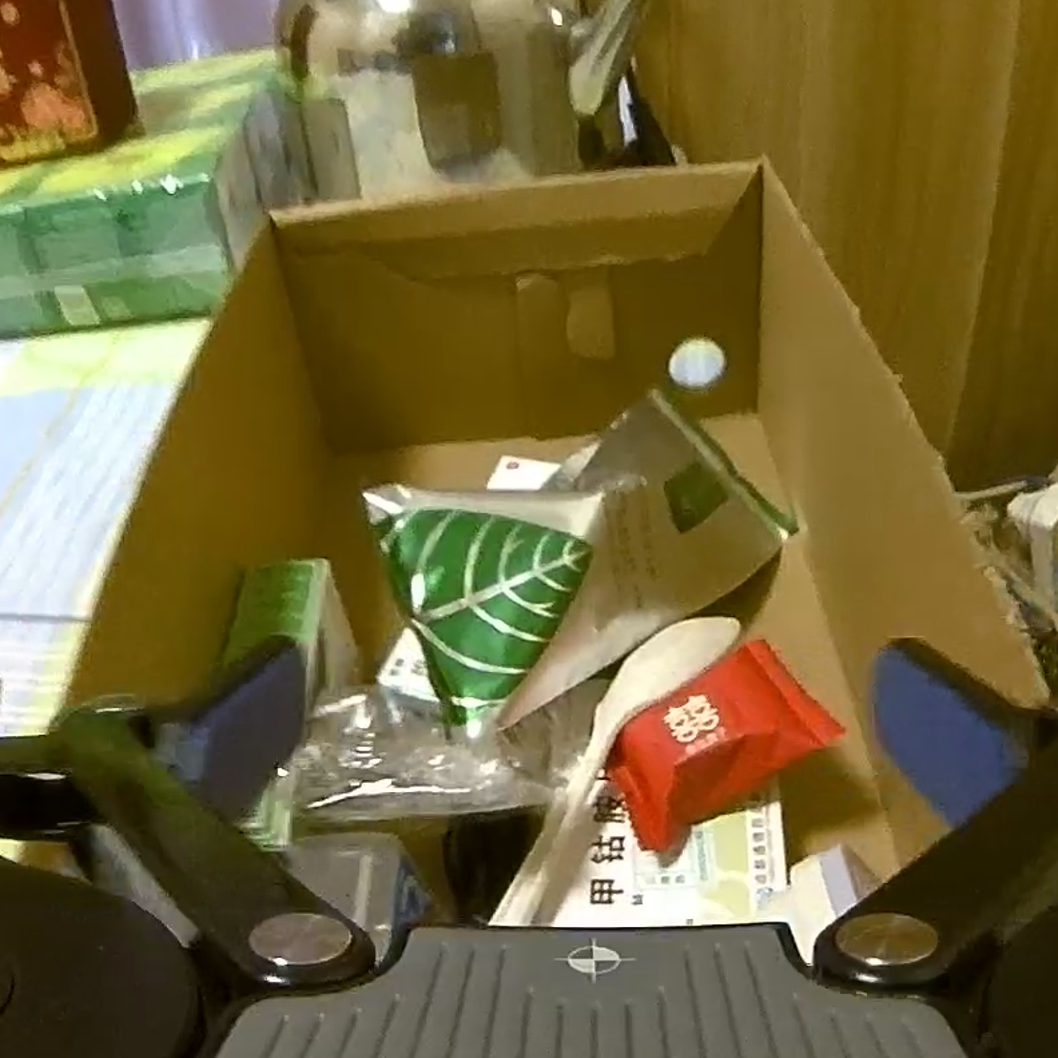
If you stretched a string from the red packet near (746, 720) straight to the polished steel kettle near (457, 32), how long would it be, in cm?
around 43.9 centimeters
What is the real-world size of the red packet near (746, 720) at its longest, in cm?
around 6.2 centimeters
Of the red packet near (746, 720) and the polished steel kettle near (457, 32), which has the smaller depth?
the red packet
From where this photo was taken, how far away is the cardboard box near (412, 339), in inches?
around 17.3 inches
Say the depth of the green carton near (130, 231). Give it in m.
around 0.546 meters
